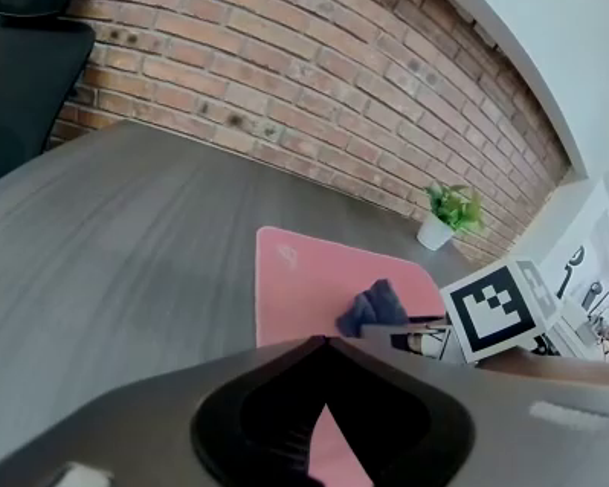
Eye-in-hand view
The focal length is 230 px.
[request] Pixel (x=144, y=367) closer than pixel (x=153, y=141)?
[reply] Yes
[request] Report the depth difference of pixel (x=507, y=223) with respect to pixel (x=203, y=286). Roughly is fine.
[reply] ~67 centimeters
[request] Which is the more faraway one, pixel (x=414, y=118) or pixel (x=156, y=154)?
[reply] Pixel (x=414, y=118)
